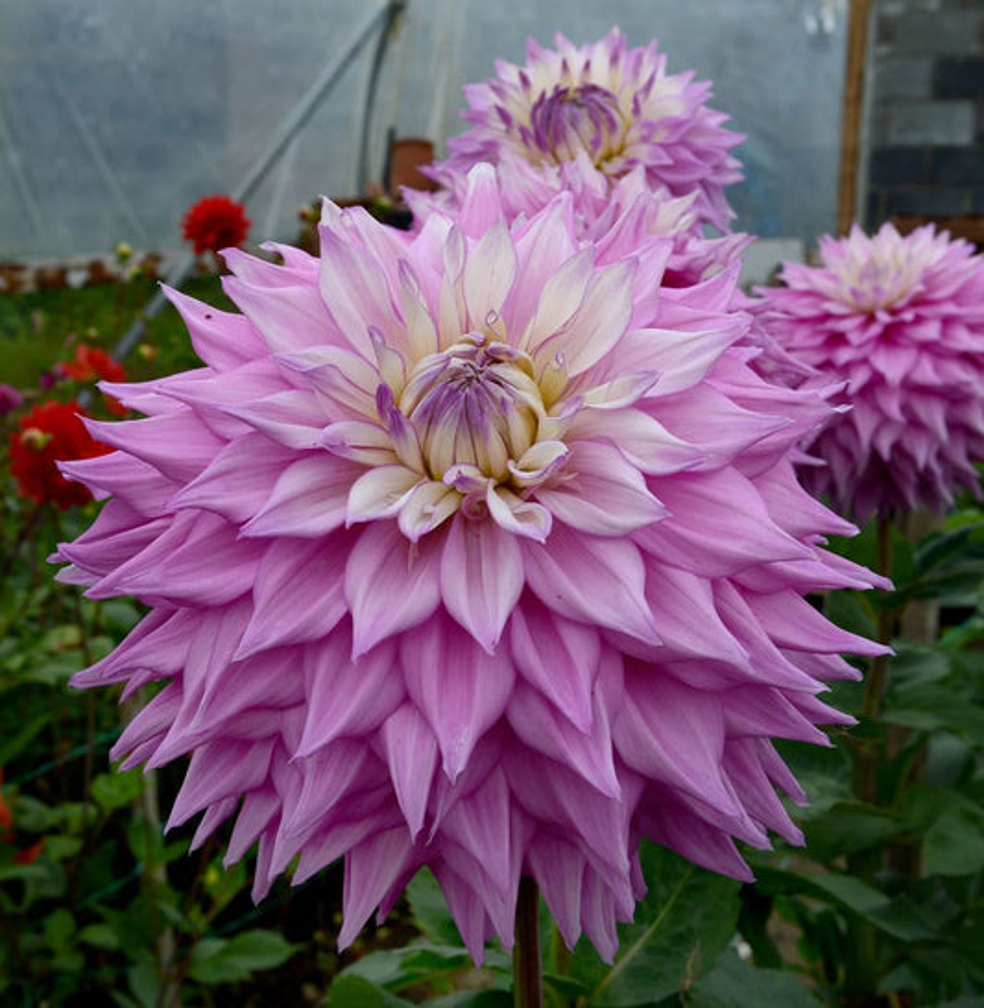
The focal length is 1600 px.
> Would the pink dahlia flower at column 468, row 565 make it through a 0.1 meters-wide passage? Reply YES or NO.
NO
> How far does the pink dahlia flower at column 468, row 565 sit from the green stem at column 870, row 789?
0.498 meters
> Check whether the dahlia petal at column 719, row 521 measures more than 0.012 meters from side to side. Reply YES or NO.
YES
